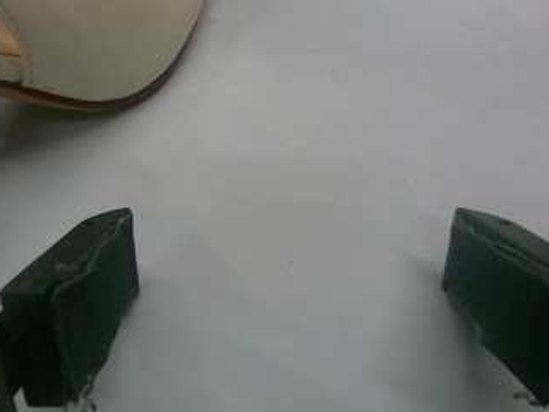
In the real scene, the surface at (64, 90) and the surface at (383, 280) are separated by 12 centimeters, point to point.
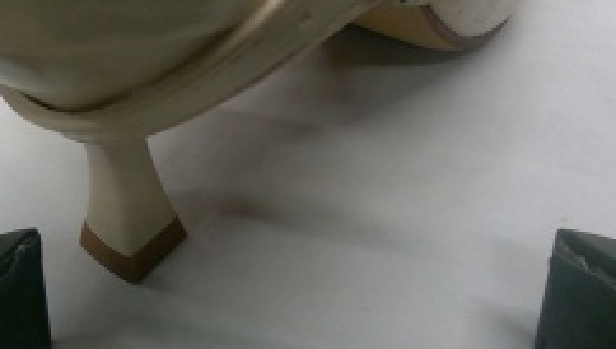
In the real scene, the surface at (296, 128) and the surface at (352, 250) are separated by 4 centimeters, point to point.
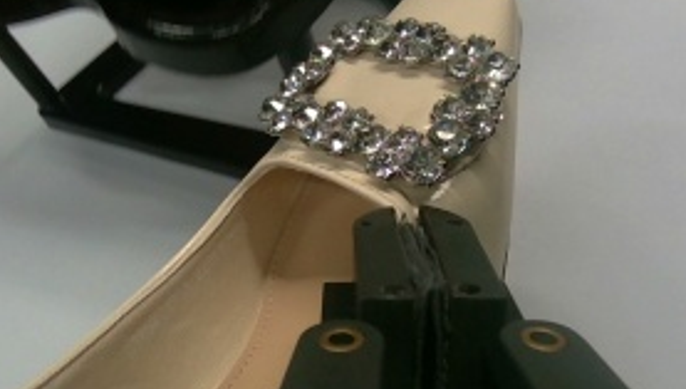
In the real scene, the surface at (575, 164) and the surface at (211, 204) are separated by 18 centimeters, point to point.
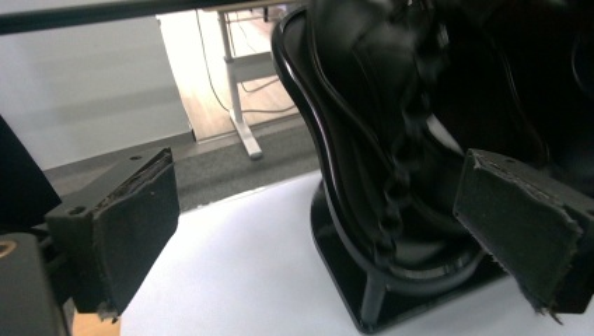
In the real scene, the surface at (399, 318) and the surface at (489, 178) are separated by 26 centimeters, point to point.
